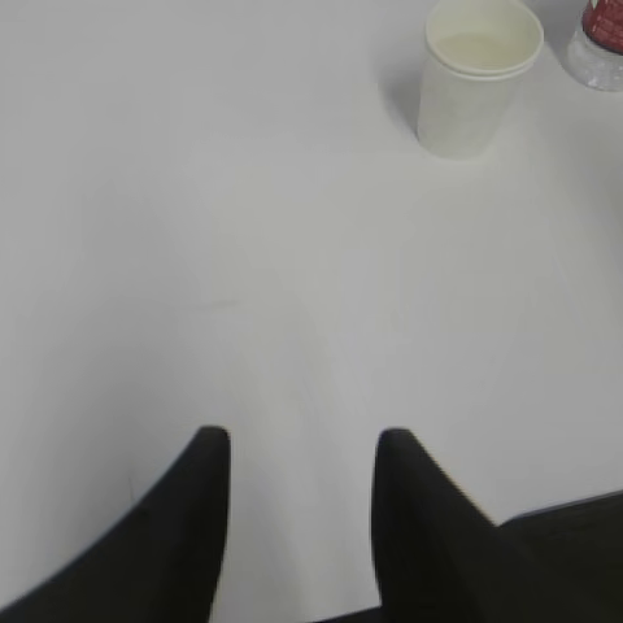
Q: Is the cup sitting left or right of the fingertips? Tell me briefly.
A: Confirmed: right.
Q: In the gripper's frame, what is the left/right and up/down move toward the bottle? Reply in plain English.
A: 0.213 m right and 0.075 m up to line up with the bottle.
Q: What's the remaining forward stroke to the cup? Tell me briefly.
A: Estimated 0.315 m.
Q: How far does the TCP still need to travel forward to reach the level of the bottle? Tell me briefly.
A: Around 0.360 m forward.
